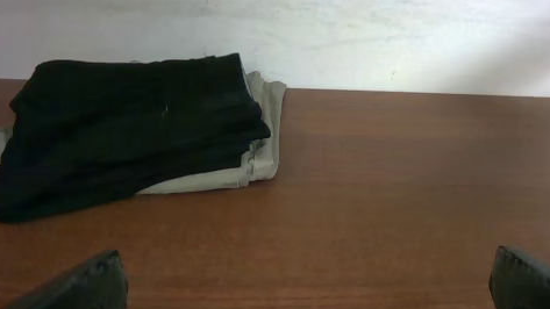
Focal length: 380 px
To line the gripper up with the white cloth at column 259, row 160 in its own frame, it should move 5.6 cm left and 13.2 cm down.
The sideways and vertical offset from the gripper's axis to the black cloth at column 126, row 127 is 19.9 cm left and 9.8 cm down.
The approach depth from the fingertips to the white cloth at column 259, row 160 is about 28.1 cm.
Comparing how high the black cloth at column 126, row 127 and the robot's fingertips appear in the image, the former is higher.
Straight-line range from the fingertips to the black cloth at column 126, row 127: 36.8 cm.
